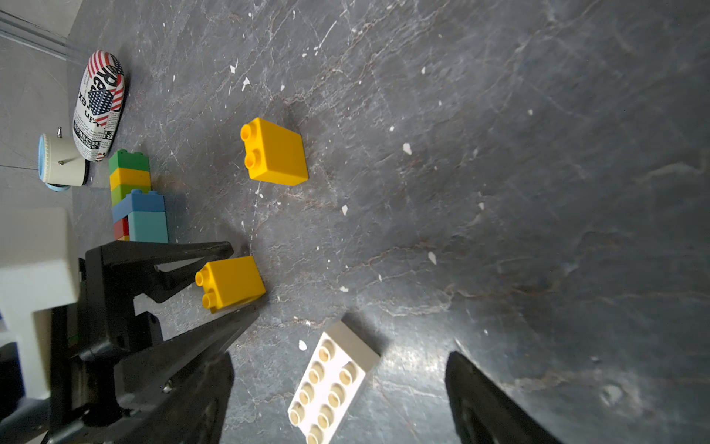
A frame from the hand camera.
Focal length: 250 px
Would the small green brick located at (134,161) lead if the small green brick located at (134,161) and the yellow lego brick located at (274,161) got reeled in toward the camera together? no
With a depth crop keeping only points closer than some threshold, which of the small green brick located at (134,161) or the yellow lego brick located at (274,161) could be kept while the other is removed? the yellow lego brick
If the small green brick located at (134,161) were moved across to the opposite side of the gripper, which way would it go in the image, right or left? right
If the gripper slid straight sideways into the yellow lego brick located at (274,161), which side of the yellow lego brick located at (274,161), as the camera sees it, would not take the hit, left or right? left
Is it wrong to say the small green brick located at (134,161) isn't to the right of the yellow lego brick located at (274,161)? no
